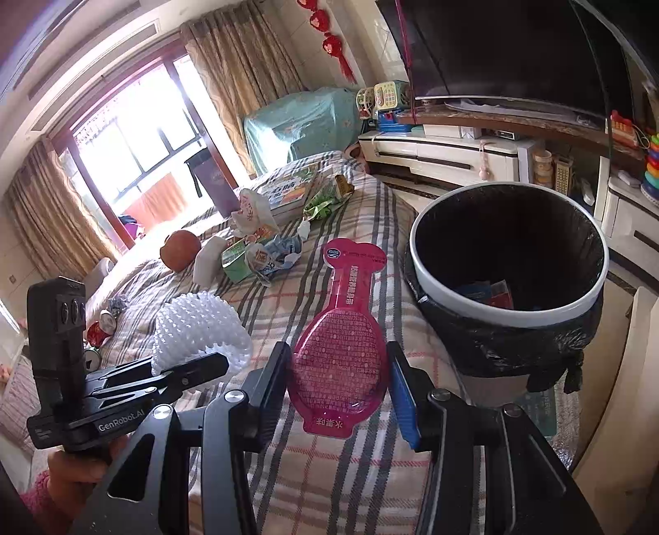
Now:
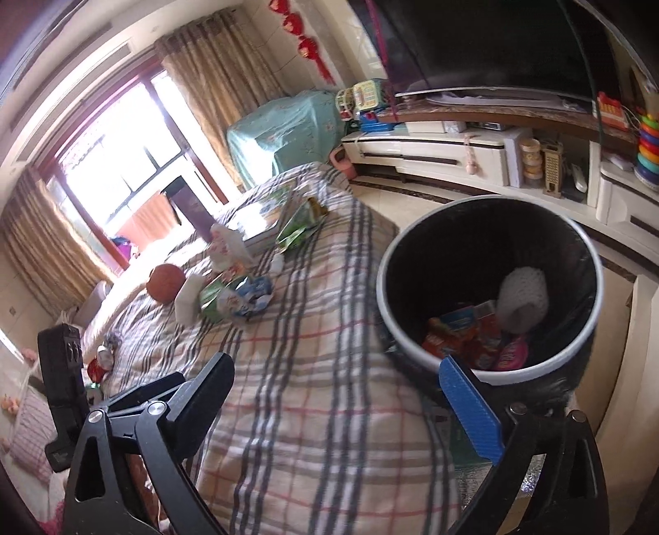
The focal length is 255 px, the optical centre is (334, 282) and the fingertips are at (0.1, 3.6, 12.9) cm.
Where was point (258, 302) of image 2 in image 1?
[285, 259]
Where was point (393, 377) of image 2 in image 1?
[424, 326]
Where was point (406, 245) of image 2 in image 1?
[433, 216]
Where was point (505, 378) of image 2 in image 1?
[532, 319]
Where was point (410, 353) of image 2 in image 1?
[445, 297]
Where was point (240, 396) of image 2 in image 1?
[260, 349]
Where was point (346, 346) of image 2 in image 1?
[377, 297]
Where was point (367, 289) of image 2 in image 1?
[395, 252]
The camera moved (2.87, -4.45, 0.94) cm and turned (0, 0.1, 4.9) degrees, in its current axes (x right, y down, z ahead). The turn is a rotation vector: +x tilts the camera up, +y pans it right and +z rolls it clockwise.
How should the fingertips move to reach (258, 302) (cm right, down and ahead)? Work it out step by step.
Match in image 1: (285, 259)
Lens distortion: small
Without the rotation = (285, 259) rotated by (0, -0.1, -4.9) degrees = (283, 263)
Parallax in y = 263 - 302 = -39 px
Pixels from centre = 263 - 282 = -19 px
Depth = (focal length * move down - pixels from centre * move ahead) / parallax = (255 * (-4.45) - (-19) * 0.94) / (-39) = (-1134.75 - (-17.86)) / (-39) = -1116.89 / (-39) = 28.6 cm
Right of the camera ≈ -8.9 cm
Down from the camera ≈ 2.3 cm
From the fingertips = (right, down, depth) - fingertips = (-8.9, 2.3, 28.6) - (0.1, 3.6, 12.9) = (-9.0, -1.3, 15.7) cm
Would the fingertips close on that exact spot? no
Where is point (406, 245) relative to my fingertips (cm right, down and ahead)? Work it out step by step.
Match in image 1: (433, 216)
Lens distortion: too large to triangulate
Estimated depth ≈ 25.0 cm
Right of the camera ≈ 7.3 cm
Down from the camera ≈ -3.8 cm
From the fingertips = (right, down, depth) - fingertips = (7.3, -3.8, 25.0) - (0.1, 3.6, 12.9) = (7.2, -7.4, 12.1) cm
Would the fingertips close on that exact spot? no
